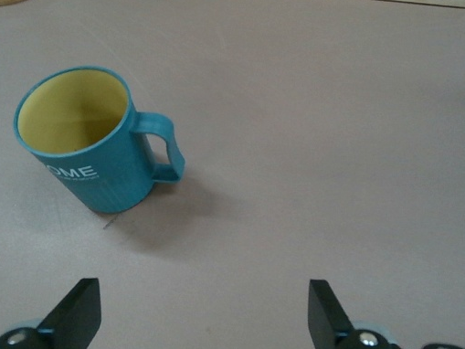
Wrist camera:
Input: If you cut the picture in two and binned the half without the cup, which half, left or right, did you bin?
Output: right
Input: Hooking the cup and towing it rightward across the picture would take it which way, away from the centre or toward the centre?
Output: toward the centre
